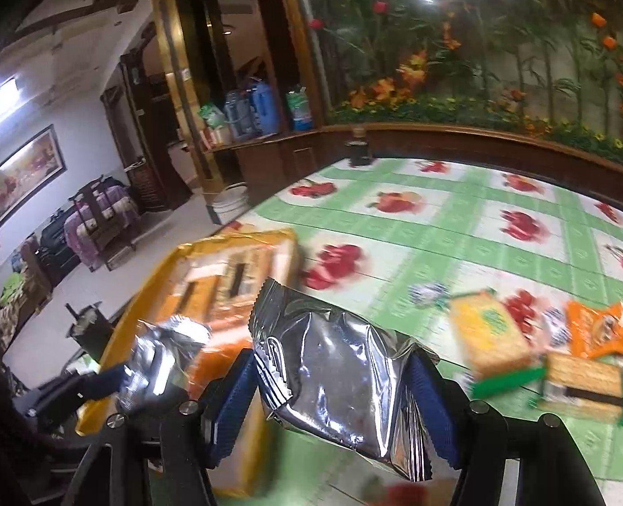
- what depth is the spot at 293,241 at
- 31.5cm
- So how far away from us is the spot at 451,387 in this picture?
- 7.6cm
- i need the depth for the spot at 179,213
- 321.7cm
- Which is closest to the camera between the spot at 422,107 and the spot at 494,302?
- the spot at 494,302
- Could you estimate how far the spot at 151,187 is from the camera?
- 342.3cm
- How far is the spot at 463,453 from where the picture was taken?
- 5.1cm
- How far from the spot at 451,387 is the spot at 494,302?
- 15.3cm
